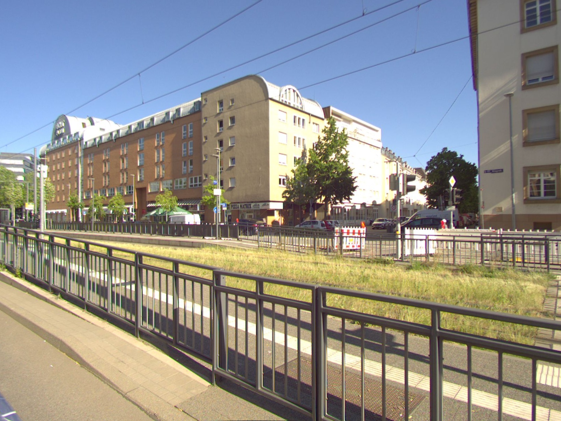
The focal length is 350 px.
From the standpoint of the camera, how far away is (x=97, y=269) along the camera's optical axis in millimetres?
7795

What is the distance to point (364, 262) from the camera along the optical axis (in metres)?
11.7

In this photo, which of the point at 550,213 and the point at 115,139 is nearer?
the point at 550,213

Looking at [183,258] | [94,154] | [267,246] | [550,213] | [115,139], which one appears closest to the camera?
[183,258]

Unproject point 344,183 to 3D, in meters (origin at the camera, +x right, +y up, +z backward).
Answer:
(7.78, 3.20, -43.59)

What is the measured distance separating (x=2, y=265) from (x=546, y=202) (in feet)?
79.6

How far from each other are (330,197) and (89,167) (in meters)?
61.1

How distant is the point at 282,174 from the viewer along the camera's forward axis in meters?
45.0

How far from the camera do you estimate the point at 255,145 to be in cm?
4439

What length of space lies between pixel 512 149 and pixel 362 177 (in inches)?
1779

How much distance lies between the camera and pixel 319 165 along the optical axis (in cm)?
4313

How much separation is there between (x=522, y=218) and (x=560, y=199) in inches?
76.1

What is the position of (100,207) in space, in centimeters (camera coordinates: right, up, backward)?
(-3280, 50, -6172)

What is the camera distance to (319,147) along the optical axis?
46.6 metres

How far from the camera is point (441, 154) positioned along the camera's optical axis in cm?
5624

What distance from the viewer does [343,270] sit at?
977cm

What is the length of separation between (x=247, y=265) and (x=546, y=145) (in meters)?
18.7

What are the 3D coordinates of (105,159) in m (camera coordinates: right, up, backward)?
(-36.94, 10.53, -71.60)

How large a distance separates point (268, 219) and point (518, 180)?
28477 millimetres

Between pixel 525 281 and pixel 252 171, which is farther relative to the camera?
pixel 252 171

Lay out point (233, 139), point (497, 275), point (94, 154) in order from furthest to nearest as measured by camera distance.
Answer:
1. point (94, 154)
2. point (233, 139)
3. point (497, 275)

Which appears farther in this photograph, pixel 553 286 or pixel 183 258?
pixel 183 258

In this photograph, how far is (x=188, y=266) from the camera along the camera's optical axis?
10665 mm
